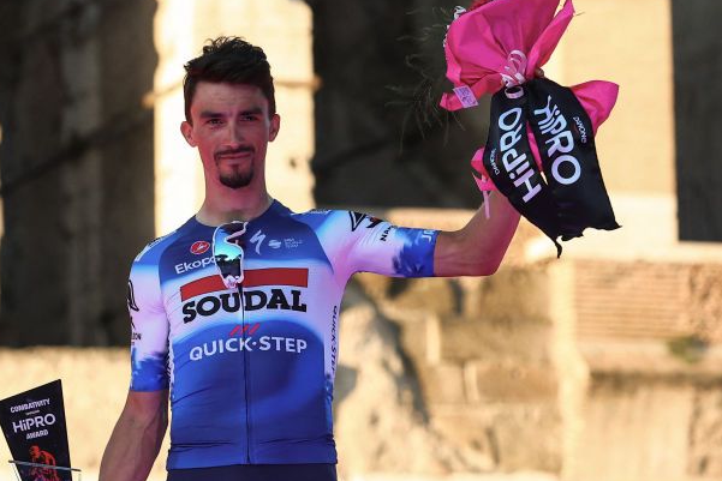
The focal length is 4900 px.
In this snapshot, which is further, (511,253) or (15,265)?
(15,265)

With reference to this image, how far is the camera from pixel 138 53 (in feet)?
113

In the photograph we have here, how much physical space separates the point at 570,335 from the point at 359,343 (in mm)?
1581

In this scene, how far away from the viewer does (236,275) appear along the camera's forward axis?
1155cm

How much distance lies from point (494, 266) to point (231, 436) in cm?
73

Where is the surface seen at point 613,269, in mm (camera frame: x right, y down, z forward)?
(1662, 190, 32302)

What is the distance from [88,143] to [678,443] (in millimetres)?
6188

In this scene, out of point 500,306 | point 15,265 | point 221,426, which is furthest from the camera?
point 15,265

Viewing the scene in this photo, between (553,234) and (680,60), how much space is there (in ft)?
92.0

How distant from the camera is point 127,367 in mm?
29545

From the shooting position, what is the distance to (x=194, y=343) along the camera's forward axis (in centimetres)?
1154

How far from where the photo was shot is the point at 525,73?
1148cm

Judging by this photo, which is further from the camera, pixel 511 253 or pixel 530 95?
pixel 511 253

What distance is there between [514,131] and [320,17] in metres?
27.7

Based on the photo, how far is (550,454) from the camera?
32.1 m

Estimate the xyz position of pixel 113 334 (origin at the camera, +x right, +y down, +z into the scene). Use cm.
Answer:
(-177, 67, 3505)

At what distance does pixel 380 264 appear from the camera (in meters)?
11.8

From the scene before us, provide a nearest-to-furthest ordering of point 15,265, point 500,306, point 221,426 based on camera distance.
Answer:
point 221,426
point 500,306
point 15,265

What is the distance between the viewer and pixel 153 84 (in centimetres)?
3371

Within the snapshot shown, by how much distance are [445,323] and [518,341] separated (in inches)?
20.4

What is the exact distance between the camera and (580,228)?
11169 mm

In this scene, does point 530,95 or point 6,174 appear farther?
point 6,174

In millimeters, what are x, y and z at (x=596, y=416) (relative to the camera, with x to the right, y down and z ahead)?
(1542, 1156, 32117)
